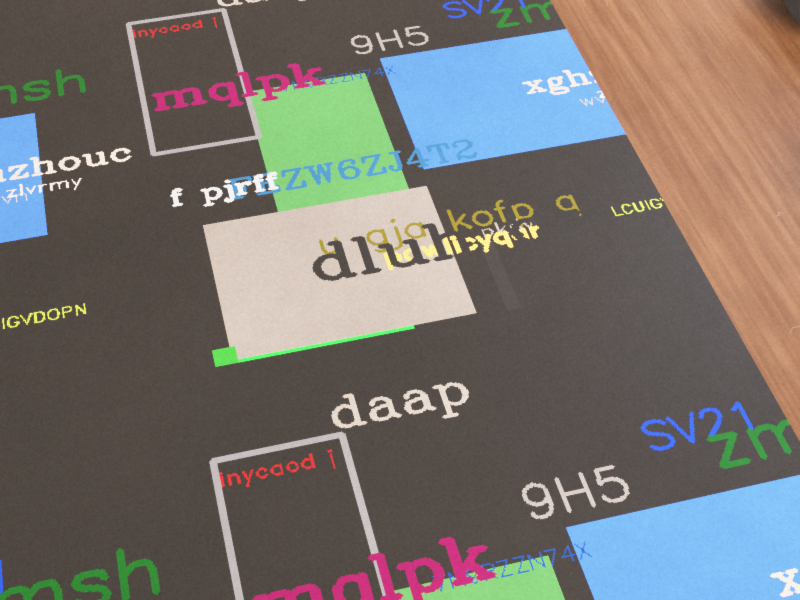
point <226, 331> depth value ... 10.5 inches.
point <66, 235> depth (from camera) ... 11.2 inches.
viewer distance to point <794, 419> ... 11.5 inches.
